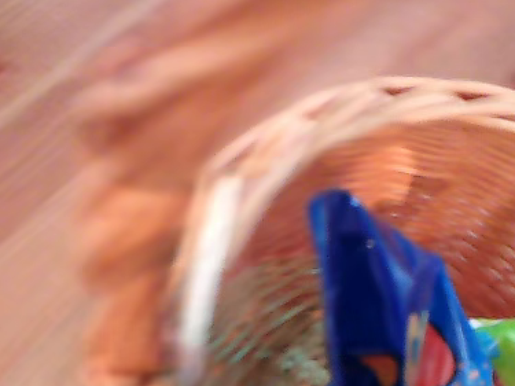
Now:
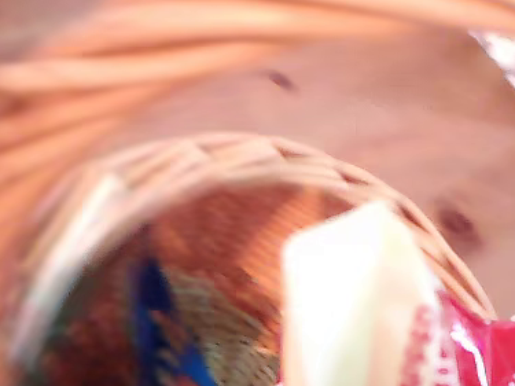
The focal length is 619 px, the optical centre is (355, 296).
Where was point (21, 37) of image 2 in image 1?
[52, 83]
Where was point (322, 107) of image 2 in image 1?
[358, 28]
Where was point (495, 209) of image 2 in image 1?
out of view
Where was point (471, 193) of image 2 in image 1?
out of view
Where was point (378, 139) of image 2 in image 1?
[427, 37]
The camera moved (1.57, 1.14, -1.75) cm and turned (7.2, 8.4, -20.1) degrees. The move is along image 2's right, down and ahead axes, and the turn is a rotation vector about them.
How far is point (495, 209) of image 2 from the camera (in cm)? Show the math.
Same point in image 1: out of view, so can't triangulate
Depth by eye ≈ 44.3 cm
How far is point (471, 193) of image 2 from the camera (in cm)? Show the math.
Same point in image 1: out of view, so can't triangulate
Depth by eye ≈ 44.1 cm
